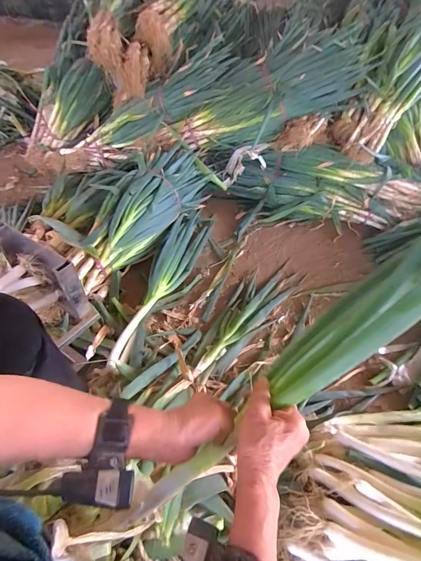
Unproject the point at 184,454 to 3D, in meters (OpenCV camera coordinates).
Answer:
(-0.031, 0.203, 0.341)

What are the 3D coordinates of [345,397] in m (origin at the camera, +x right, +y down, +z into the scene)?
(0.394, 0.343, 0.852)

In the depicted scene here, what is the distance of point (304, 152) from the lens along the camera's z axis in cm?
132.0

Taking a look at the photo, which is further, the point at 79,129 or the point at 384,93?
the point at 79,129

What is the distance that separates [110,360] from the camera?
0.79 m

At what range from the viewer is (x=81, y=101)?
1.52 metres

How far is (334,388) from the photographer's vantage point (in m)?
0.87

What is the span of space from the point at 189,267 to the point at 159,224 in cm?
21.9

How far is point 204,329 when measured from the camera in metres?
0.99

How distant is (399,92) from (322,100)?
317 millimetres

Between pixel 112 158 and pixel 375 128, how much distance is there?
1.23 meters

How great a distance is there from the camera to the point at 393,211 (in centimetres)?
130.8

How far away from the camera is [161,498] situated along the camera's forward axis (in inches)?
15.76

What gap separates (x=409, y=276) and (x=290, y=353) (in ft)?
0.56

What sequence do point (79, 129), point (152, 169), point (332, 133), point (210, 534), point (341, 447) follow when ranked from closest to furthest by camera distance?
point (210, 534), point (341, 447), point (152, 169), point (332, 133), point (79, 129)

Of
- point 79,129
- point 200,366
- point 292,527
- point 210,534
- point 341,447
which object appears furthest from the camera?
point 79,129

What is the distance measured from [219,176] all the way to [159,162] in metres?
0.35

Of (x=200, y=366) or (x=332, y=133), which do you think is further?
(x=332, y=133)

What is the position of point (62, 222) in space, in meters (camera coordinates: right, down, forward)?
(-0.577, -0.226, 1.133)

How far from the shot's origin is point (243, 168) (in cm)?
140.6

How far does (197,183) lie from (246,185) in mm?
252

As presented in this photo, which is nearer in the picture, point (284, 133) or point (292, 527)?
point (292, 527)

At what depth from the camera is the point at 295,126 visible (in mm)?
1331
